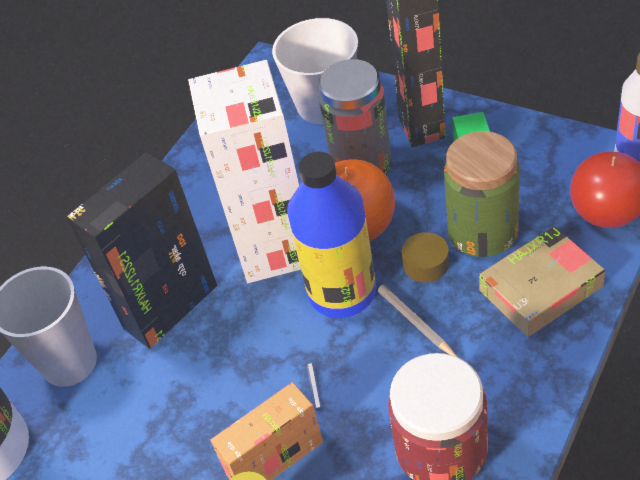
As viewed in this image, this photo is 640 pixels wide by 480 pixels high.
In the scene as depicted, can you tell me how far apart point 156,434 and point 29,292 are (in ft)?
0.570

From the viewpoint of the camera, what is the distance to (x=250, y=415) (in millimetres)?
808

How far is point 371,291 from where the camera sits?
934 mm

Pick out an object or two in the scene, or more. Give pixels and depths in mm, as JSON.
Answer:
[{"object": "box", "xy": [270, 436], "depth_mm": 796}, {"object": "cup", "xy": [312, 56], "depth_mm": 1116}]

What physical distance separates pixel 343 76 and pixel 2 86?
4.767 ft

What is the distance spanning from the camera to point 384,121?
0.988 m

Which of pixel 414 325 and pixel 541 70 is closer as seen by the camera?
pixel 414 325

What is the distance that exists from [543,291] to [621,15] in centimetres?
136.1

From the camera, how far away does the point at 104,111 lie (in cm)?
210.9

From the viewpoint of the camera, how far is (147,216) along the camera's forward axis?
0.853m

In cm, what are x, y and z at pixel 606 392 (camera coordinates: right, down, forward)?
(44.0, 23.4, 153.2)

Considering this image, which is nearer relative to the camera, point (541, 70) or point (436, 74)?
point (436, 74)

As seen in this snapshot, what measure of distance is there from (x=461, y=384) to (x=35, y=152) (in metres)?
1.495

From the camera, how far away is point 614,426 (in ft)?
4.903

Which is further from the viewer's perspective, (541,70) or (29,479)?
(541,70)

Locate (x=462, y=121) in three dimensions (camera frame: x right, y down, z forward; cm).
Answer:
(14.7, -12.3, 103.3)

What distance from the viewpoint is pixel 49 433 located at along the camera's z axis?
90.0cm

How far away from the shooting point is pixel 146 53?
2.213 meters
